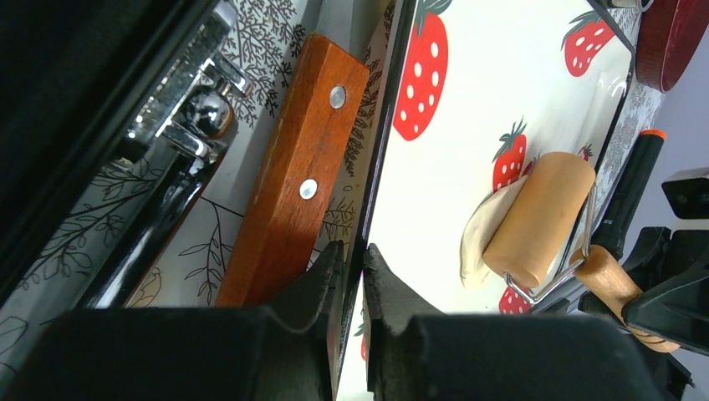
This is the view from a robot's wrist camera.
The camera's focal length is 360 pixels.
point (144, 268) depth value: 3.6 in
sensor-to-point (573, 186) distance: 10.0 in
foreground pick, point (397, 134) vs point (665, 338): Point (397, 134)
